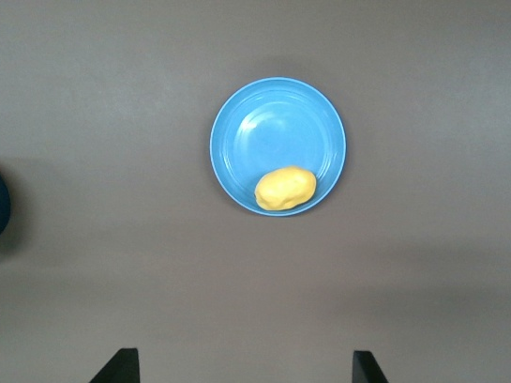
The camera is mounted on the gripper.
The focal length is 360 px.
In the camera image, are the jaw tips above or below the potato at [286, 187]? Below.
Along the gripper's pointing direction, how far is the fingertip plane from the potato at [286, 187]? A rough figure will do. Approximately 36 cm.
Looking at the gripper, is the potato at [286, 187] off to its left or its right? right
